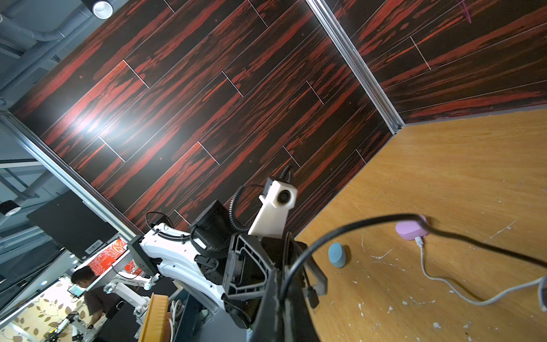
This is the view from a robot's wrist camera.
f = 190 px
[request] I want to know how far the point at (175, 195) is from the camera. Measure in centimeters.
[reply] roughly 71cm
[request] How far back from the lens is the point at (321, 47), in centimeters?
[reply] roughly 73cm
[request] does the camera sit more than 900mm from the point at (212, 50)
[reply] no
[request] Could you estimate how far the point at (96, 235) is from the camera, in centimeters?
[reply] roughly 75cm
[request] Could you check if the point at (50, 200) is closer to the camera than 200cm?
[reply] yes
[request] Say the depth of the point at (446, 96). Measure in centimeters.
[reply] roughly 57cm
